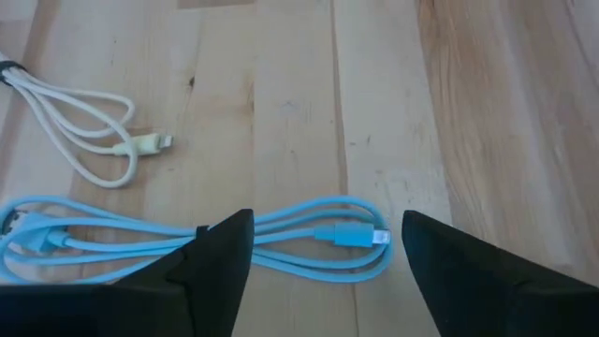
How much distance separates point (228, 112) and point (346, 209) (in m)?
0.077

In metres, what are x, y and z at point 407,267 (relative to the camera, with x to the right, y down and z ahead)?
(0.045, 0.040, 0.125)

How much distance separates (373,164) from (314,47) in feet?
0.237

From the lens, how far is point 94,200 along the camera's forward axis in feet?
0.487

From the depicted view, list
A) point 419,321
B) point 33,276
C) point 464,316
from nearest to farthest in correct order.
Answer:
point 464,316, point 419,321, point 33,276

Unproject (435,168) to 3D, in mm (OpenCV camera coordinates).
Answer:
(61, 0, 136)

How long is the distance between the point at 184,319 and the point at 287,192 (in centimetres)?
8.6

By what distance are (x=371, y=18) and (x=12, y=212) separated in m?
0.204

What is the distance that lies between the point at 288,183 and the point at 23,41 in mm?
192

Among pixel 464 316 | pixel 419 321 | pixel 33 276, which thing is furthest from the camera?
pixel 33 276

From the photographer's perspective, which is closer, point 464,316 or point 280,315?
point 464,316

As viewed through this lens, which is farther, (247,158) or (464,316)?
(247,158)

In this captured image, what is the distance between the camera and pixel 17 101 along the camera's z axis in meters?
0.172

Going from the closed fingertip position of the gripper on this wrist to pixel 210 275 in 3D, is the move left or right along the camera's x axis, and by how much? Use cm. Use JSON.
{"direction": "left", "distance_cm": 3.1}

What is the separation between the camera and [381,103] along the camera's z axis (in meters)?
0.149

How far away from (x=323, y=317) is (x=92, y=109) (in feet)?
0.496

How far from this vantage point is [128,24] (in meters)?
0.182

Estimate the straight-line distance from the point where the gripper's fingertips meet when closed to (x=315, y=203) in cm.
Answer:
2.5

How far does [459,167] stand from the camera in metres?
0.135

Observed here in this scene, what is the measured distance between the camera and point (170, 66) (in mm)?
169

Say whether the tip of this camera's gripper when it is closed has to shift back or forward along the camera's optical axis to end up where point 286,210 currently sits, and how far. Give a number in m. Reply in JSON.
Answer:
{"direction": "forward", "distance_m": 0.025}

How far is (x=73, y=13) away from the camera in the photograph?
189 mm

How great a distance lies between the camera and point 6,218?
0.461 feet

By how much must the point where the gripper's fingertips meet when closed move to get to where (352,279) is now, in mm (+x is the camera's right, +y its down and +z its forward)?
(11, 26, 13)

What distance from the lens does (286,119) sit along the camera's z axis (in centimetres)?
15.1

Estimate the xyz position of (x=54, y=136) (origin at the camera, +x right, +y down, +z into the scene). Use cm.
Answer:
(-12.8, -1.8, 15.6)

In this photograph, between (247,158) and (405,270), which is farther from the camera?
(247,158)
